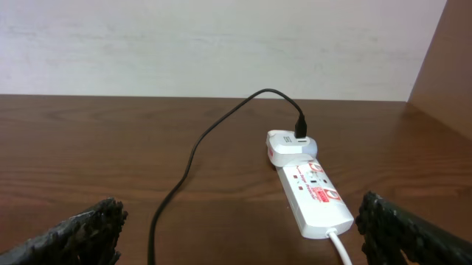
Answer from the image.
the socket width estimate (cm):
6
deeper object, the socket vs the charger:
charger
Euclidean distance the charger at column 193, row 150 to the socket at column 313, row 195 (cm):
20
